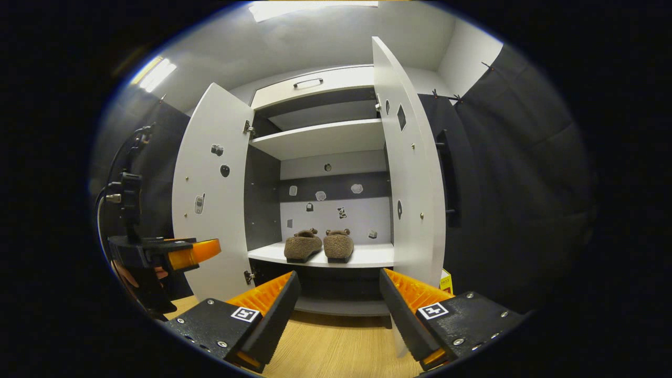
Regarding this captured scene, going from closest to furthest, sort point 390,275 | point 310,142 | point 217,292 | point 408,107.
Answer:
1. point 390,275
2. point 408,107
3. point 217,292
4. point 310,142

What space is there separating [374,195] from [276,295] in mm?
649

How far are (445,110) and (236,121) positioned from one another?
1.21m

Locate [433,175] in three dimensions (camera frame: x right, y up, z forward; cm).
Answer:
(11.3, 2.4, 17.2)

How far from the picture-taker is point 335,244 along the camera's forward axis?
0.42 m

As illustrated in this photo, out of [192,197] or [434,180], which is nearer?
[434,180]

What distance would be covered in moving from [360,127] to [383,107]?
0.14m

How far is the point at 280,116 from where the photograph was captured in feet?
2.19

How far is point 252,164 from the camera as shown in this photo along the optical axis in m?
0.59

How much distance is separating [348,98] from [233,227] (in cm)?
67.8

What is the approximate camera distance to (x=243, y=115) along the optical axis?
1.652 feet

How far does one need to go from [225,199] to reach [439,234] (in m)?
0.53

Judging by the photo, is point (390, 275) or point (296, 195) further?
point (296, 195)

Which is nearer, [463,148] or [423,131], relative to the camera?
[423,131]

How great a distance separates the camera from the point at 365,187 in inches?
28.44

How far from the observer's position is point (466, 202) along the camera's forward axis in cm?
76.6

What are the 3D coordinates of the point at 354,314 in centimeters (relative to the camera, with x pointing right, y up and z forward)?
(5.2, -42.4, 38.5)

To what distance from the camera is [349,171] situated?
2.437 ft

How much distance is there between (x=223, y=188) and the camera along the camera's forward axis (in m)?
0.43

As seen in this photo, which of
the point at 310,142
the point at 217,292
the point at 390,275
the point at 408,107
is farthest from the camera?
the point at 310,142

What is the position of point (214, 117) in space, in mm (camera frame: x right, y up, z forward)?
(-377, 265, 365)

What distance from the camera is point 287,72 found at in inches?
58.34

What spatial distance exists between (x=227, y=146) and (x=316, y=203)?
0.47 m
